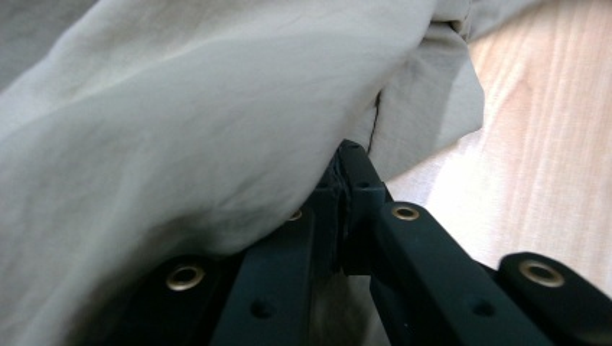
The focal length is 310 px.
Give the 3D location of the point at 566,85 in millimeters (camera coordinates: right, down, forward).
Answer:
(105, -35, 125)

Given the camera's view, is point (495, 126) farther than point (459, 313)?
Yes

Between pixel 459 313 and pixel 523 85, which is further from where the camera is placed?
pixel 523 85

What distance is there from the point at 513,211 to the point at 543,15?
9.2 cm

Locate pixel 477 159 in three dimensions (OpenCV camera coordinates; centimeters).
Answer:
(6.4, -0.5, 11.7)

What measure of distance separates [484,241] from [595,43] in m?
0.10

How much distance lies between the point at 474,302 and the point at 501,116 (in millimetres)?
94

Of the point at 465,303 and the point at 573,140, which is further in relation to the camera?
the point at 573,140

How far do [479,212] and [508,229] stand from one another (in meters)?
0.01

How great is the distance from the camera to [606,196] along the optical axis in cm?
11.1

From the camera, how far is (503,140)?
11.9cm

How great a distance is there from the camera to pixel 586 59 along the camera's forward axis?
0.424 feet

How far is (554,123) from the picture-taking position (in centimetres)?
12.1

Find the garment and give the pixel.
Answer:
[181, 108]

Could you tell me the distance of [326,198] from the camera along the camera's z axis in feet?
0.29

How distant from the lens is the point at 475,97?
11.5 cm

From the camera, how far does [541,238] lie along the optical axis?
0.11 metres

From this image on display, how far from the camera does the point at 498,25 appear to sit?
13.5cm
